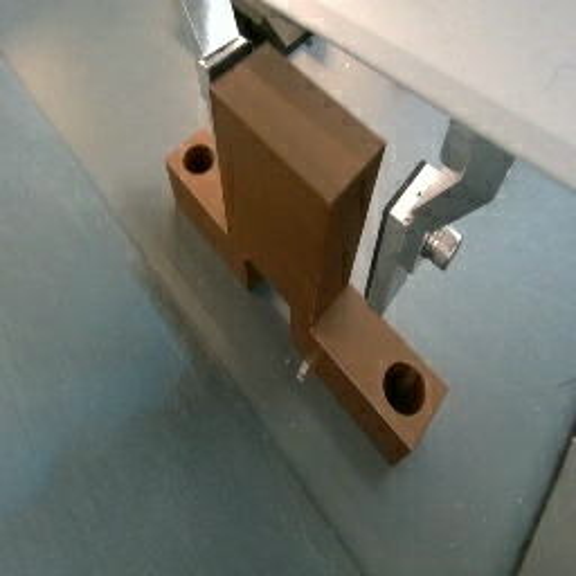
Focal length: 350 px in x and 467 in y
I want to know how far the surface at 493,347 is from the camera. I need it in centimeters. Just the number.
20.0
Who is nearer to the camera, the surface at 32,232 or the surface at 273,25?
surface at 32,232
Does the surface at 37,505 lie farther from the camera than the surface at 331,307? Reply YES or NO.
NO
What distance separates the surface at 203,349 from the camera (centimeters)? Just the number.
19.0
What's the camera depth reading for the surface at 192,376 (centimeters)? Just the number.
16.7
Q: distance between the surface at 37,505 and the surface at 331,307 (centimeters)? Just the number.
12.8
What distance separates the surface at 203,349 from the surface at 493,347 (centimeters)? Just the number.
16.4
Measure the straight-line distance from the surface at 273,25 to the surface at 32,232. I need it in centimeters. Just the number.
23.1
